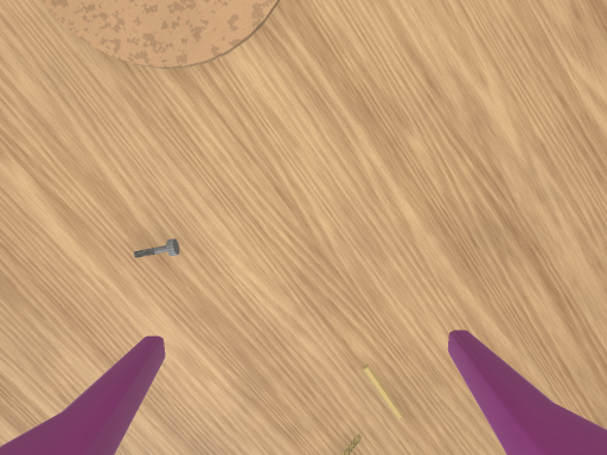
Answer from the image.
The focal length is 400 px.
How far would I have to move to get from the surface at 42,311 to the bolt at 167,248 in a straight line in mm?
69 millimeters
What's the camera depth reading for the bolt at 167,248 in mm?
167 millimeters
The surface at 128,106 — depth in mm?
161 millimeters
